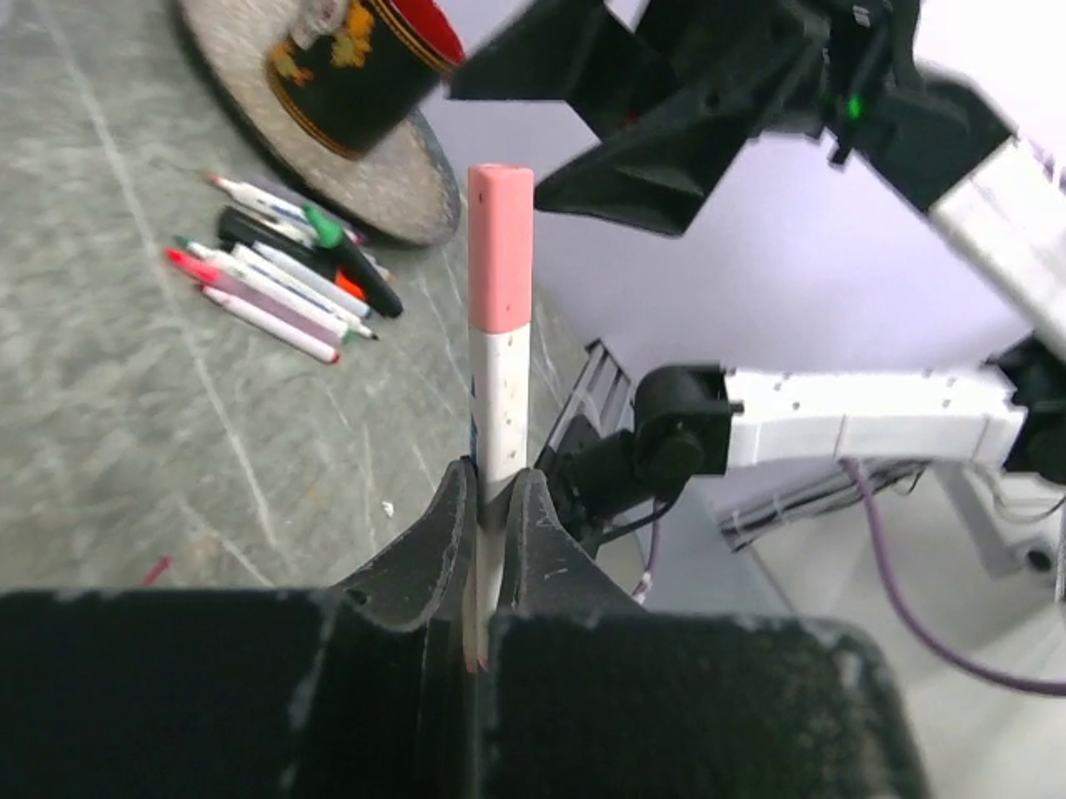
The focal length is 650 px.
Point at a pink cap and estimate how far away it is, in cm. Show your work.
Location: (502, 190)
Opposite edges: (501, 165), (501, 332)
Apparent span = 332 - 165 = 167 px
Real span: about 2.8 cm
Distance from the camera = focal length * real span / apparent span = 650 * 2.8 / 167 = 10.9 cm
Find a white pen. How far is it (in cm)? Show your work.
Location: (257, 317)
Opposite edges: (200, 287), (338, 360)
Apparent span = sqrt((338 - 200)^2 + (360 - 287)^2) = 156 px
Real span: about 8.5 cm
Distance from the camera = focal length * real span / apparent span = 650 * 8.5 / 156 = 35.4 cm
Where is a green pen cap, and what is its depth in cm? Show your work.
Location: (330, 233)
Opposite edges: (316, 207), (335, 246)
Apparent span = sqrt((335 - 316)^2 + (246 - 207)^2) = 43 px
Real span: about 2.7 cm
Distance from the camera = focal length * real span / apparent span = 650 * 2.7 / 43 = 40.8 cm
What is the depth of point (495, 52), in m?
0.30
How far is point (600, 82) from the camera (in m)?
0.33
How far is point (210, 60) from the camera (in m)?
0.41
